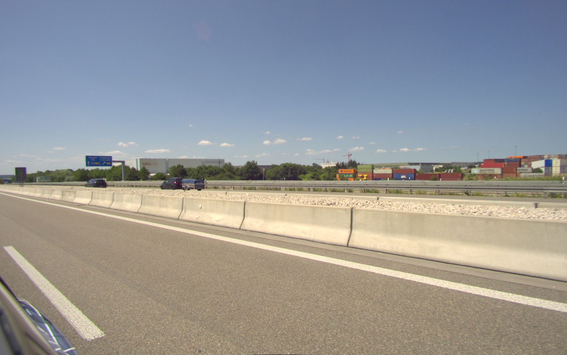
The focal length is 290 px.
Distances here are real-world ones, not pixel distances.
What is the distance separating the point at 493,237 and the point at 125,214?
12.6m

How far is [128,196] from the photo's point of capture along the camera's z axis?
1429 cm

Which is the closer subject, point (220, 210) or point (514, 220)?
point (514, 220)

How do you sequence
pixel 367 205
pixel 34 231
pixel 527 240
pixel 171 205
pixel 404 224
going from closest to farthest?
pixel 527 240, pixel 404 224, pixel 367 205, pixel 34 231, pixel 171 205

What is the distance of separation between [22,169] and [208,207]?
4898 cm

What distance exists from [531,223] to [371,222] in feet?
8.17

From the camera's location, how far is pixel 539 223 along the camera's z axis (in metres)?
4.40

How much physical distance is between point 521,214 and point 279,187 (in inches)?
1080

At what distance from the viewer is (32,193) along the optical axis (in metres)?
30.1

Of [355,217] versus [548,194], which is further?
[548,194]

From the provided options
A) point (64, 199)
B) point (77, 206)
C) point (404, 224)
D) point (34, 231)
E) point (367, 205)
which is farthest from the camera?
point (64, 199)

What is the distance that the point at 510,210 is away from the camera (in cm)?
543

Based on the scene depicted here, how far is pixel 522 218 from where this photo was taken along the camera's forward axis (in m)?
4.52

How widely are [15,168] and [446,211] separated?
5607 cm

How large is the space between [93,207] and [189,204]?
9.32m

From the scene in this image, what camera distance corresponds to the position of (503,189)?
1934 centimetres

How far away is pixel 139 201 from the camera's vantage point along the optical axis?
13469 millimetres

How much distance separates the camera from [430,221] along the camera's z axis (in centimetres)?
537

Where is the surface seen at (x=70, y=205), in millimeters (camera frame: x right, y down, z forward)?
(-12702, 1714, 17901)

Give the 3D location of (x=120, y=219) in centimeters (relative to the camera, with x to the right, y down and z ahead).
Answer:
(-597, 156, 1107)

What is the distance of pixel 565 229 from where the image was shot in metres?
4.21

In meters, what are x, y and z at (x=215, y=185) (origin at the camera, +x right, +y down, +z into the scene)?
(-6.85, 0.92, 31.79)

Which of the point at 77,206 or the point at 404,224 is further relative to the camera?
the point at 77,206
